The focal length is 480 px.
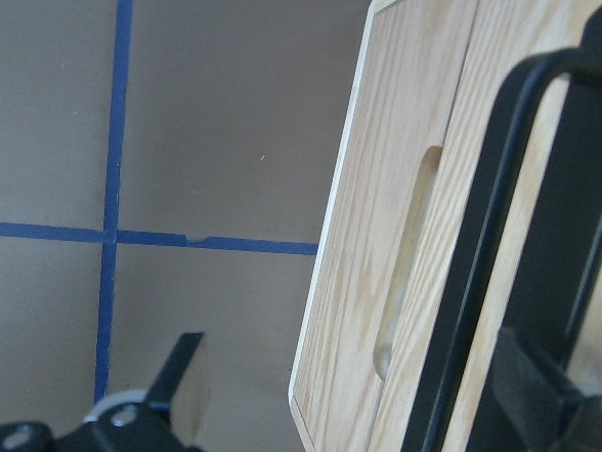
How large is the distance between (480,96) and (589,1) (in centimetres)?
5.5

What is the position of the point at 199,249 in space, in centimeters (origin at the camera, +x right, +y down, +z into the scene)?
(-7.9, 1.8, 37.3)

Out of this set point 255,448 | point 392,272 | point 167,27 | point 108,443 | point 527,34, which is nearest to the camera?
point 108,443

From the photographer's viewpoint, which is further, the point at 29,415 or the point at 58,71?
the point at 29,415

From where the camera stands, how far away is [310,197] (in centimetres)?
38.5

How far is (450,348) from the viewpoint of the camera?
138mm

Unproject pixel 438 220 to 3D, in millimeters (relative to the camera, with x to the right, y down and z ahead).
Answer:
(63, -2, 217)

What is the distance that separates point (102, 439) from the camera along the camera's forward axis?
0.093m

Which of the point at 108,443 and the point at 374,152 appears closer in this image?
the point at 108,443

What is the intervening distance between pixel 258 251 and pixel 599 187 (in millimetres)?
281

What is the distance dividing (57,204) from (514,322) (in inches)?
12.35

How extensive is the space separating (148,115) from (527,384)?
1.000 feet

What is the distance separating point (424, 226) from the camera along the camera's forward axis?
0.752ft

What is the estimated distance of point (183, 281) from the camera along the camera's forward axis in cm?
37.5

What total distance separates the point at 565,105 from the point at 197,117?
0.870 feet

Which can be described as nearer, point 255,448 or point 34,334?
point 34,334

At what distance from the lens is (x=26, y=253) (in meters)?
0.347

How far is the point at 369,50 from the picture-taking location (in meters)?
0.350

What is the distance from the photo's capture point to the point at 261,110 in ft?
1.187

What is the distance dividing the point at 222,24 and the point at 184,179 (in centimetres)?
11.5

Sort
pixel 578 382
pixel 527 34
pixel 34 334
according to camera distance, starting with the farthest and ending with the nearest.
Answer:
pixel 34 334 > pixel 527 34 > pixel 578 382

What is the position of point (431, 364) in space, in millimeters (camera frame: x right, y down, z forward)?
(40, 43, 146)

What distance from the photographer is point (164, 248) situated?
36.7 cm
